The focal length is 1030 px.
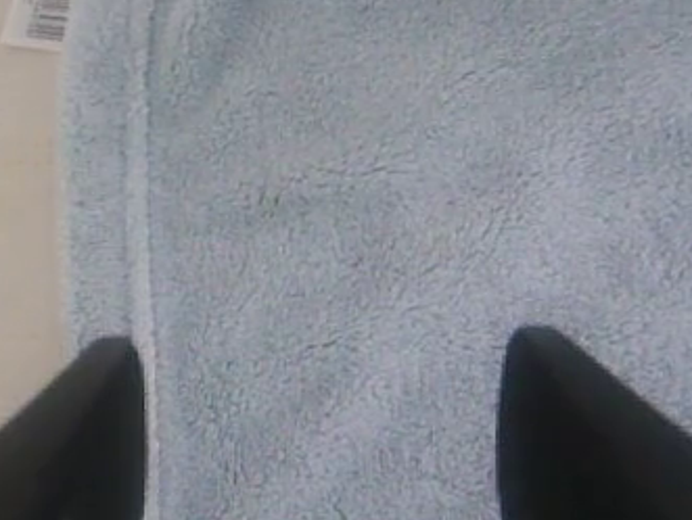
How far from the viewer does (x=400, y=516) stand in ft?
0.743

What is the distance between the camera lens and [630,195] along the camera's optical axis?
230mm

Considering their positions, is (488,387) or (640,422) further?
(488,387)

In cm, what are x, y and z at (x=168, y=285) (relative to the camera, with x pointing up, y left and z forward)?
(-0.6, 4.3, 25.0)

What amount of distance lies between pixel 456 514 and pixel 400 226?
0.211 ft

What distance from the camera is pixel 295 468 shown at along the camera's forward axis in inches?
9.20

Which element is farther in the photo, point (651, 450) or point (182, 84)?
point (182, 84)

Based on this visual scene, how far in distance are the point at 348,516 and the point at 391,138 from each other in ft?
0.284

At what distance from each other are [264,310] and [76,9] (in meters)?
0.101

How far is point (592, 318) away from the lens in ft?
0.740

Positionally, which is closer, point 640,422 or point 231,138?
point 640,422

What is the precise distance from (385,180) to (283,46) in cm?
4.5

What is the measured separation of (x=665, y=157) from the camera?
0.754 feet

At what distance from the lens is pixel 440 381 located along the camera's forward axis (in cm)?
23.0

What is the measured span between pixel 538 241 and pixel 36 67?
0.141m

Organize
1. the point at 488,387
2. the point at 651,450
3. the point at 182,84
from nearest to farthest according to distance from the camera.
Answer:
the point at 651,450
the point at 488,387
the point at 182,84

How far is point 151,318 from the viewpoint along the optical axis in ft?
0.817

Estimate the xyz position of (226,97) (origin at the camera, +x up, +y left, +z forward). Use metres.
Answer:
(0.041, 0.030, 0.257)

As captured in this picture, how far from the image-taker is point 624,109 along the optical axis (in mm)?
234

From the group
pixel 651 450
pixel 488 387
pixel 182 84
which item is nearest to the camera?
pixel 651 450

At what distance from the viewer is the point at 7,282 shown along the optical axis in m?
0.261

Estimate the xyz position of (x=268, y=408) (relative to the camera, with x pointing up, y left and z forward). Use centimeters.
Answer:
(-3.4, 1.8, 23.8)

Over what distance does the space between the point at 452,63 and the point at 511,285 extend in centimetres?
5.6
